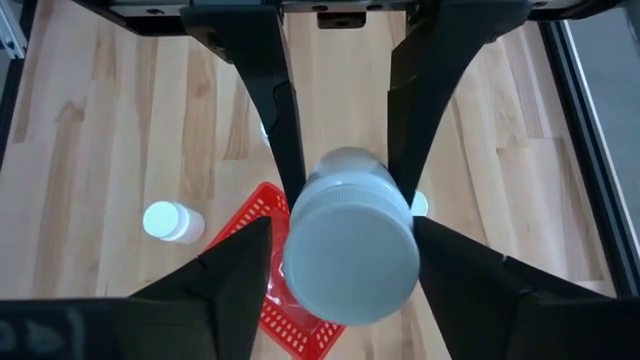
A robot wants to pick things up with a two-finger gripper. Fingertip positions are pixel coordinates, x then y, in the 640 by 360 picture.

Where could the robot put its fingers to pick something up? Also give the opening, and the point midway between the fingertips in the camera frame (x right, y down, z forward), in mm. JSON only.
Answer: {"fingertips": [[165, 250], [187, 196]], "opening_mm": 60, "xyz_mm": [-152, 49, 347]}

